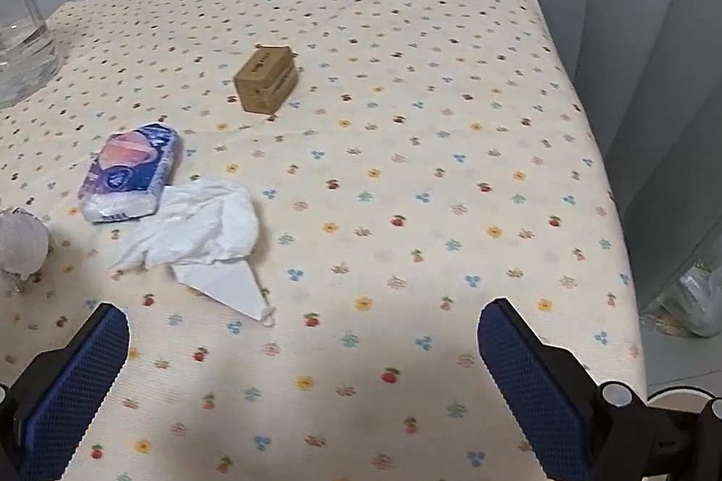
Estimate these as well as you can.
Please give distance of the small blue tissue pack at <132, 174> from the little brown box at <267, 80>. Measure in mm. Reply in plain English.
The distance separating the small blue tissue pack at <132, 174> and the little brown box at <267, 80> is roughly 113 millimetres.

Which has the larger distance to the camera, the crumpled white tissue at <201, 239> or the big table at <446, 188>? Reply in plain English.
Of the crumpled white tissue at <201, 239> and the big table at <446, 188>, the one sitting further away is the big table.

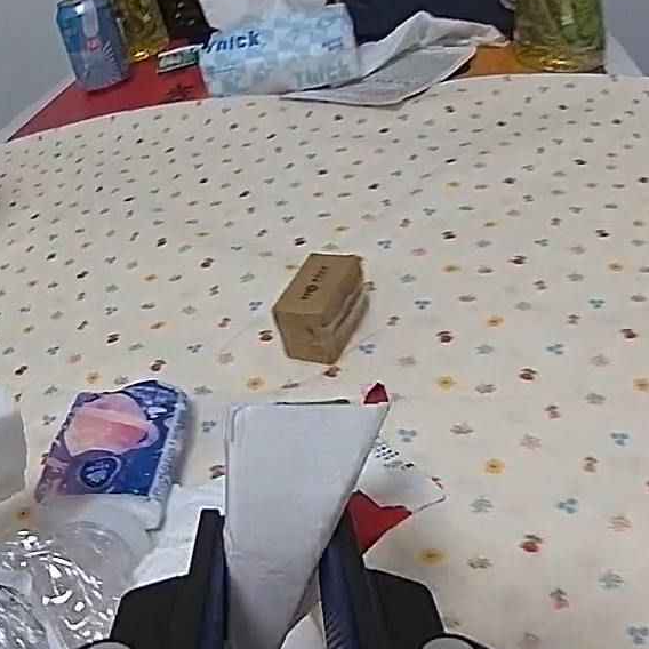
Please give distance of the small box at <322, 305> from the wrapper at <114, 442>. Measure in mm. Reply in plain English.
The distance separating the small box at <322, 305> and the wrapper at <114, 442> is roughly 110 millimetres.

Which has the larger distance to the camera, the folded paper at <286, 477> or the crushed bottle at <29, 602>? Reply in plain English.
Of the folded paper at <286, 477> and the crushed bottle at <29, 602>, the one sitting further away is the crushed bottle.

